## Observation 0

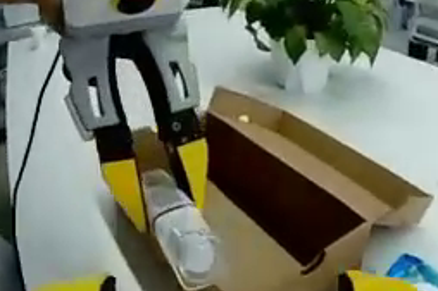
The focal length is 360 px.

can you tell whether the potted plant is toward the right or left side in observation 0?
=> right
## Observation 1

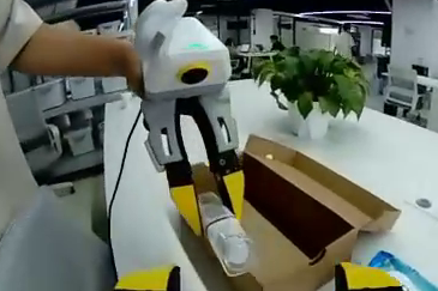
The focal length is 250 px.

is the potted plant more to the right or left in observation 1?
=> right
